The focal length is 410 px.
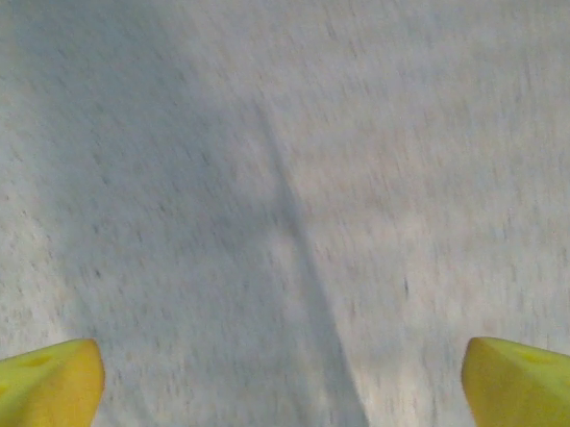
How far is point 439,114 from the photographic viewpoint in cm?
26.3

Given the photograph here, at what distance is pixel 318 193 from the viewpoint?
0.258 m

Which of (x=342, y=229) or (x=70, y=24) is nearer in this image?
(x=342, y=229)

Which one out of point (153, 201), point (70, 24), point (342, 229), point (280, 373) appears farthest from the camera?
point (70, 24)

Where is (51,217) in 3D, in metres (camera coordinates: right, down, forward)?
(-0.163, 0.003, 0.279)

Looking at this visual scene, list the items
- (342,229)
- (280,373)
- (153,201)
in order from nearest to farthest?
1. (280,373)
2. (342,229)
3. (153,201)

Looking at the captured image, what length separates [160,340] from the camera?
9.48 inches

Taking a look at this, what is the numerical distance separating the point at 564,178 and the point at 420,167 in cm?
8.1

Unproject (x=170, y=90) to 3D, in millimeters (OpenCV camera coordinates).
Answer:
(-86, -92, 301)

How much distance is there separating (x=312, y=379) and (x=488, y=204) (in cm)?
14.3

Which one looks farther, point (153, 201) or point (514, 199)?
point (153, 201)

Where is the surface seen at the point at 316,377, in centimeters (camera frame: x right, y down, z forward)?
(1.7, 8.9, 22.3)

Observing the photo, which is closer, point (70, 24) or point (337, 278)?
point (337, 278)

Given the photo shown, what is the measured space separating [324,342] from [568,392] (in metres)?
0.168

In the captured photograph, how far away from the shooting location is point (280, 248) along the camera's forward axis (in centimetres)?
24.9

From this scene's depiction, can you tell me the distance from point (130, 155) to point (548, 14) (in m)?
0.303

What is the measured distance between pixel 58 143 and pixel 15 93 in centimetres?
7.2

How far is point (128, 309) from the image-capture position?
25.0 centimetres

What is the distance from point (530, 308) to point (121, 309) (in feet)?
0.770

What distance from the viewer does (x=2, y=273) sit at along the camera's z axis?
0.270m

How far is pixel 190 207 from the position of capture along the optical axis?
0.876 ft

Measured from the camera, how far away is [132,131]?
29.4cm

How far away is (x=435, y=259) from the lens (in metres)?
0.234
